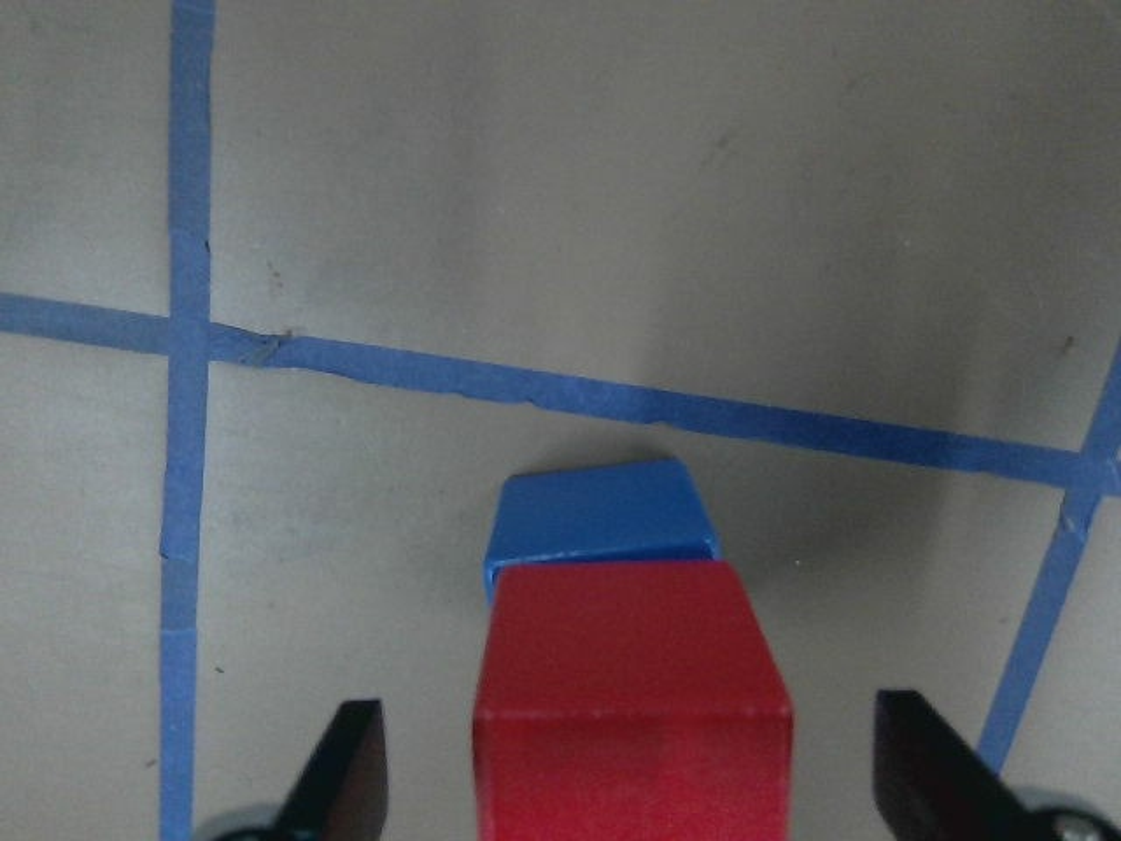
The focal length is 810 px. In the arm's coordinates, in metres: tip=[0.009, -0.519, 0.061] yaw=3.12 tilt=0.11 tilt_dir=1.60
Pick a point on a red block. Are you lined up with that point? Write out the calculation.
Red block: at (633, 705)
Spot straight below the gripper: (607, 583)
Offset right in the image ≈ -0.002 m
Offset up in the image ≈ 0.024 m (measured in the arm's xy plane; from this camera angle, the point appears below the landing spot)
Image right, in the arm's axes = (cos(yaw), sin(yaw)) = (cos(3.12), sin(3.12)) = (-1.000, 0.022)
Image up, in the arm's axes = (-sin(yaw), cos(yaw)) = (-0.022, -1.000)
Move = offset right × image right + offset up × image up = -0.002 × (-1.000, 0.022) + 0.024 × (-0.022, -1.000) = (0.001, -0.024) m
Target = tip + move = (0.009, -0.519) + (0.001, -0.024) = (0.010, -0.543) m
Length of the move = √(0.001² + (-0.024)²) = 0.024 m
Lined up (within 0.02 m)? 0.024 ≥ 0.02, so no
